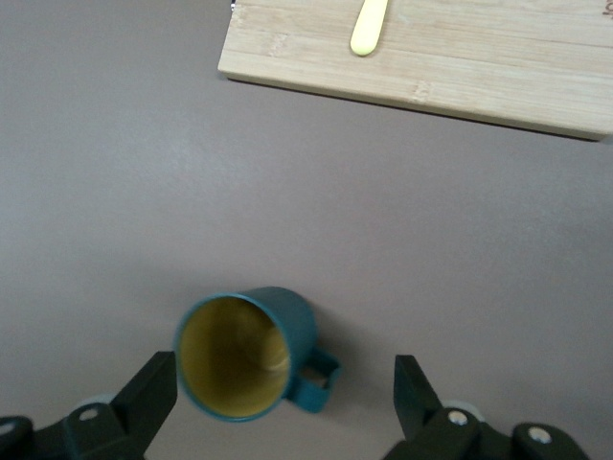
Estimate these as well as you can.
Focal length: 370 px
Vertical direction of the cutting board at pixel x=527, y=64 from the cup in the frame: up
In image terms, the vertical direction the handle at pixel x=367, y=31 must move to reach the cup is down.
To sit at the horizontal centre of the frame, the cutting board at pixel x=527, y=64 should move left.
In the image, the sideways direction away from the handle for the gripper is left.
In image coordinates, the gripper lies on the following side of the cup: right.
